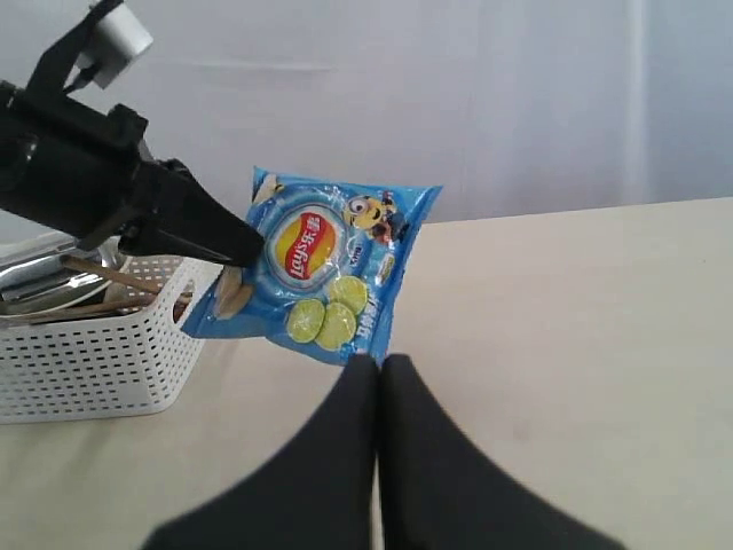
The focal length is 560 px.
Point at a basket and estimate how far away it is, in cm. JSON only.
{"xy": [93, 345], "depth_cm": 39.4}
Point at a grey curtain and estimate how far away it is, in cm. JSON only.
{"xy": [458, 103], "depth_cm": 76.6}
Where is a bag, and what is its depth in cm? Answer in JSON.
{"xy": [326, 269], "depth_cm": 29.2}
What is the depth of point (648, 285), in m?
0.54
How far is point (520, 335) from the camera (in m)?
0.48
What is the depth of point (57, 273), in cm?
44.9
